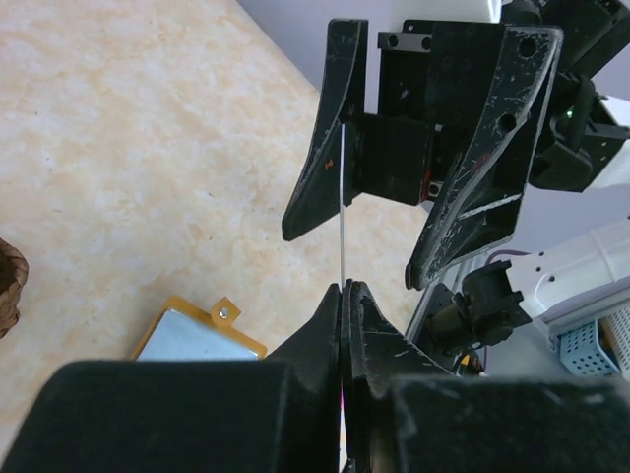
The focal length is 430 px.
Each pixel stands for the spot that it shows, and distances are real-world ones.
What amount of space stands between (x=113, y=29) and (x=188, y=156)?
0.658ft

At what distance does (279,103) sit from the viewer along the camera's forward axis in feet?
2.27

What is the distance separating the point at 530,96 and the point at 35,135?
16.96 inches

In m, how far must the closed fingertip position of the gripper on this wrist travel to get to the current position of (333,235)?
0.46

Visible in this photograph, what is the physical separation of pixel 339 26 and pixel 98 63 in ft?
1.31

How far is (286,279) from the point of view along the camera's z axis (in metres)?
0.51

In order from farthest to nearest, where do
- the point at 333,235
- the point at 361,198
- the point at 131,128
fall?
the point at 361,198 > the point at 333,235 > the point at 131,128

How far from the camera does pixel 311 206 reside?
22.1 centimetres

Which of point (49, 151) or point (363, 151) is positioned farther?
point (49, 151)

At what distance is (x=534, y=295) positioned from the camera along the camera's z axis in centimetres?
48.4

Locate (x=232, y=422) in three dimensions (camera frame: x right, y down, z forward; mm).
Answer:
(-6, 14, 32)

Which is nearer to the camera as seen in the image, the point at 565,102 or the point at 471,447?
the point at 471,447

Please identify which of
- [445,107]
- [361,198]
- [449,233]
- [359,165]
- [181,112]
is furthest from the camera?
[361,198]

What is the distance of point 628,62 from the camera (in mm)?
580

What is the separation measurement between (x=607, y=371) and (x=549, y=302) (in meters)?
0.42

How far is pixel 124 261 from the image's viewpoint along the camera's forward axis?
40.5cm

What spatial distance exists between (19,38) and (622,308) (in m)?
0.99

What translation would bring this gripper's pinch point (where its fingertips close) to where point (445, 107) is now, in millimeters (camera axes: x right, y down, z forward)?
(56, -86, 67)

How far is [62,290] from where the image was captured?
361mm

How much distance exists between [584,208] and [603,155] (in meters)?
0.51

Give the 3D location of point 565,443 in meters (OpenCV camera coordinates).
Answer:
(0.018, 0.015, 0.030)

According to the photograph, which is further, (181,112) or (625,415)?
(181,112)

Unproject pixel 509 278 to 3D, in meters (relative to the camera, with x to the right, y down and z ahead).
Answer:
(0.242, 0.052, 0.510)

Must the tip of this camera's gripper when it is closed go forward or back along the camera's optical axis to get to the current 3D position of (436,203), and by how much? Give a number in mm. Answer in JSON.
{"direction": "forward", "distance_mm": 33}

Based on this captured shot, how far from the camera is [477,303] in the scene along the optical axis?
0.53 metres

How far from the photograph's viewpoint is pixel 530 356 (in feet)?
2.46

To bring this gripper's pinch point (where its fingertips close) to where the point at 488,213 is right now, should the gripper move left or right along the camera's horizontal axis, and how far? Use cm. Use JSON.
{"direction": "right", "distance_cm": 7.7}
